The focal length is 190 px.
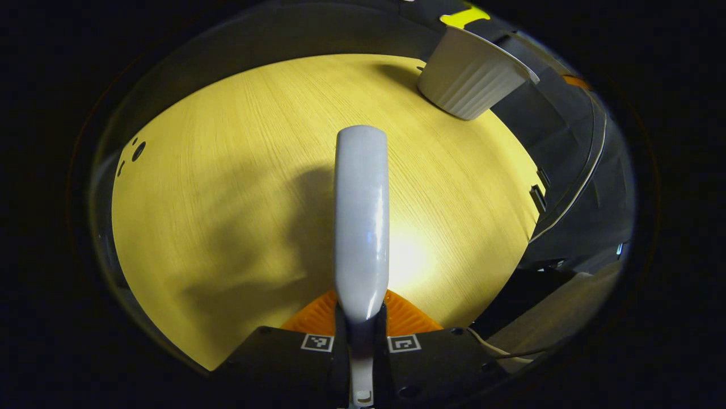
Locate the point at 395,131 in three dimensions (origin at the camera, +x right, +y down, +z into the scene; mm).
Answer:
(42, -110, 209)

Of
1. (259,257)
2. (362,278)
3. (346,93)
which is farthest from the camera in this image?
(346,93)

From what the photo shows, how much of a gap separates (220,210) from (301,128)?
0.143m

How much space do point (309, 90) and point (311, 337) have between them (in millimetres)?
310

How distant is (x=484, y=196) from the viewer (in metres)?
0.213

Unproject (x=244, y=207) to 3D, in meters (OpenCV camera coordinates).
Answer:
(-0.118, 0.000, 0.156)

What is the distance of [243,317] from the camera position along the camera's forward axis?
0.126m

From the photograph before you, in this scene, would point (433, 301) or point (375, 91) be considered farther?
point (375, 91)

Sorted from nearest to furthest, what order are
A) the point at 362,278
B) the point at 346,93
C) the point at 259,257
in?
the point at 362,278, the point at 259,257, the point at 346,93

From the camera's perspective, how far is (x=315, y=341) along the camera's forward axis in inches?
2.32

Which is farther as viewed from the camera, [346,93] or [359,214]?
[346,93]

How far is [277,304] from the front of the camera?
139 millimetres

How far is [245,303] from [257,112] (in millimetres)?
266

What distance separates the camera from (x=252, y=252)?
0.484ft

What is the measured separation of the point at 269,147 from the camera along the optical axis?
176mm

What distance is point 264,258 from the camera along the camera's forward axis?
14.9cm

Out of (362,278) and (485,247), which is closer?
(362,278)

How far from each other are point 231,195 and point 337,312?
163 millimetres

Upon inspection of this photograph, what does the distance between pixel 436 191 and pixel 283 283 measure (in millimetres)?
197

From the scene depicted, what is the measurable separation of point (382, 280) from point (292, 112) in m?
0.236

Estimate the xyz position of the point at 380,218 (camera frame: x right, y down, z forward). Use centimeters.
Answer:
(1.0, 0.7, 9.8)

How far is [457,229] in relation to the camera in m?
0.190

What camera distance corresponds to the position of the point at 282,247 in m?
0.155
